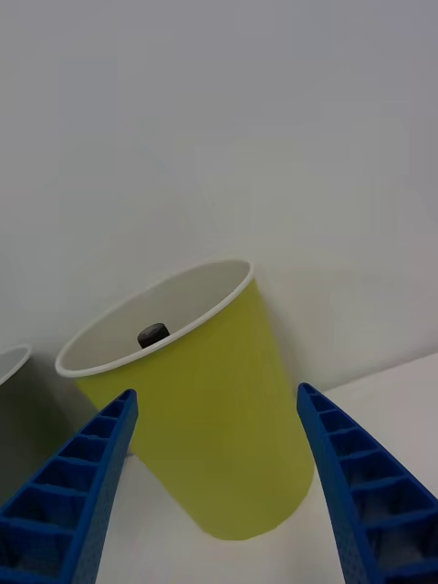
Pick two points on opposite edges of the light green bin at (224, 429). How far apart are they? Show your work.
True span ≈ 28.2 cm
Edges: (134, 296), (310, 487)
Span in pixels = √((310 - 134)² + (487 - 296)²) = 260 px
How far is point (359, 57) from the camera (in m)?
0.336
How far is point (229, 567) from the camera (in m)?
0.324
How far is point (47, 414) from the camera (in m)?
0.406
